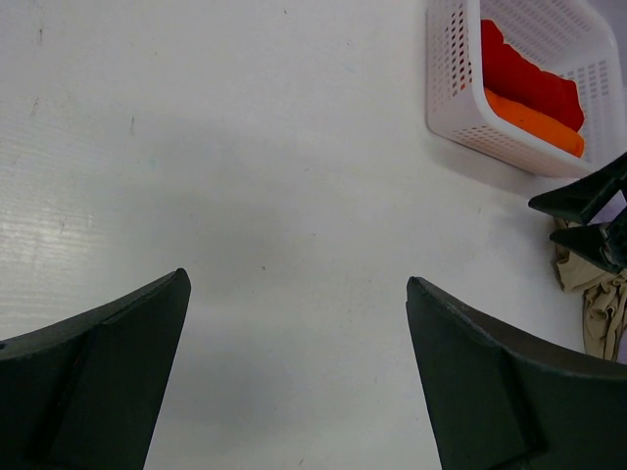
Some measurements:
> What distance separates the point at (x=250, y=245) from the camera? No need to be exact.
~35 centimeters
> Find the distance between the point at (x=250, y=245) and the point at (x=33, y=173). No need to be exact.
~17 centimeters
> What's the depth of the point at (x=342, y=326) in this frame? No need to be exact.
~39 centimeters
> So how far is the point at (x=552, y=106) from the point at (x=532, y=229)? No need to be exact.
~18 centimeters
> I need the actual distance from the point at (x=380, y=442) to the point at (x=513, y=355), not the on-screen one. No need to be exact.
~37 centimeters
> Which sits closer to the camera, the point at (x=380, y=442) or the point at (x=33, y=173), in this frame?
the point at (x=33, y=173)
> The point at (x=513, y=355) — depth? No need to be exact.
~7 centimeters
